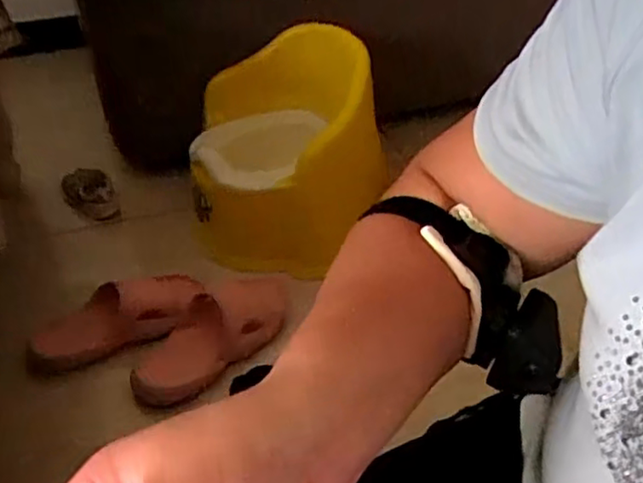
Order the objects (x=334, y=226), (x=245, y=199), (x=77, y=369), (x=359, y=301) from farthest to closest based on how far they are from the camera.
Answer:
(x=334, y=226) → (x=245, y=199) → (x=77, y=369) → (x=359, y=301)

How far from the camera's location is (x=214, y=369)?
878 millimetres

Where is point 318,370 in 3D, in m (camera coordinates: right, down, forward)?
(-0.001, 0.049, 0.245)

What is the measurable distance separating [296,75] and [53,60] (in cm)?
51.5

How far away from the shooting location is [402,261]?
318 millimetres

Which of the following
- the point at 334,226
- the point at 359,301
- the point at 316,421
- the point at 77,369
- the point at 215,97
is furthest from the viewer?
the point at 215,97

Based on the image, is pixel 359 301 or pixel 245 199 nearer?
pixel 359 301

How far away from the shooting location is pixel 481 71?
4.537 feet

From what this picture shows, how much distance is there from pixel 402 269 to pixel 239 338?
24.85 inches

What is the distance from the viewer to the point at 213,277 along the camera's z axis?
1029 mm

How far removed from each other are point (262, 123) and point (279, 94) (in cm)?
19.1

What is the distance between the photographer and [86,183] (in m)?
1.121

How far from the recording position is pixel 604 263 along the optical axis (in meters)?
0.244

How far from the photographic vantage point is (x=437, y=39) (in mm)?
1265

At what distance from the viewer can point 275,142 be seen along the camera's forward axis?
1.142 metres

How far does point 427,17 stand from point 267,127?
0.357m

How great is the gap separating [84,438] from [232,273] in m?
0.333

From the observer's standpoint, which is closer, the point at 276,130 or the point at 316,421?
the point at 316,421

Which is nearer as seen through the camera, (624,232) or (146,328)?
(624,232)

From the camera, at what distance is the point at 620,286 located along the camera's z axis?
23.4 centimetres

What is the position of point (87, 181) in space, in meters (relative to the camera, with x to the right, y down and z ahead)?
(-0.417, -0.106, 1.124)

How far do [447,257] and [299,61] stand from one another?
0.909 meters

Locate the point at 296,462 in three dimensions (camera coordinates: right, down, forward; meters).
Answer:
(-0.009, 0.077, 0.222)
